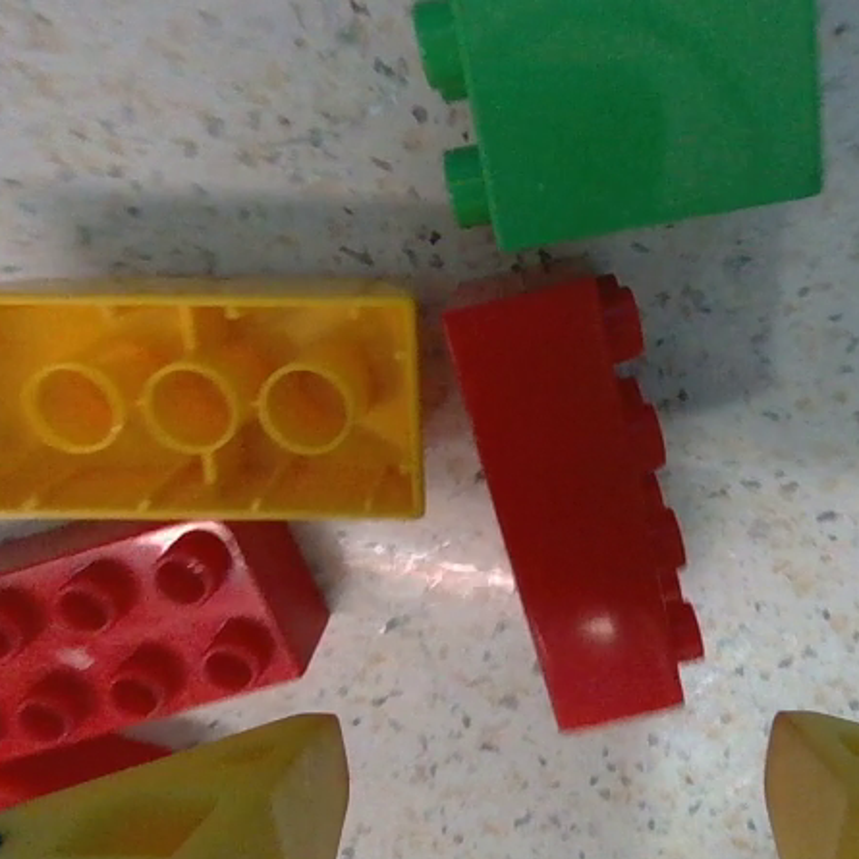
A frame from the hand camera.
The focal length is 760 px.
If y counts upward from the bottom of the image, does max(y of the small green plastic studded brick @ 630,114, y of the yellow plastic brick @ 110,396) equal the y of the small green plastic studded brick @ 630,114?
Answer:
yes
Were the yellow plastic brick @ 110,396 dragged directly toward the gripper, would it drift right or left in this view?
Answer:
right
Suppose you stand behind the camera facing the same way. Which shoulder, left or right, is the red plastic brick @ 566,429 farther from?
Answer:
left
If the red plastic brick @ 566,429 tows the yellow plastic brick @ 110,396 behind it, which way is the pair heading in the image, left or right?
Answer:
right
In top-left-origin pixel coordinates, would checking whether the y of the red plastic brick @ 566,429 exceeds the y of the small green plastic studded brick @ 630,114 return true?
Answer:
yes
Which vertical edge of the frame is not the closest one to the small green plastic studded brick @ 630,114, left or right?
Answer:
left
